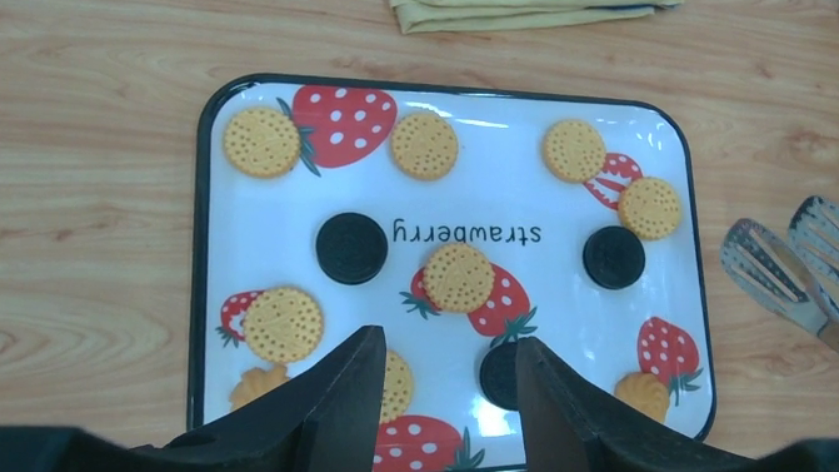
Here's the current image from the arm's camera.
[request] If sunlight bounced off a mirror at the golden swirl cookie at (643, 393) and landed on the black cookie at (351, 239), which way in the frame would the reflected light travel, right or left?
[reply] left
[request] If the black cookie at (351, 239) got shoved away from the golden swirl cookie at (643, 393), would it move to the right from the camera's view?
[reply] no
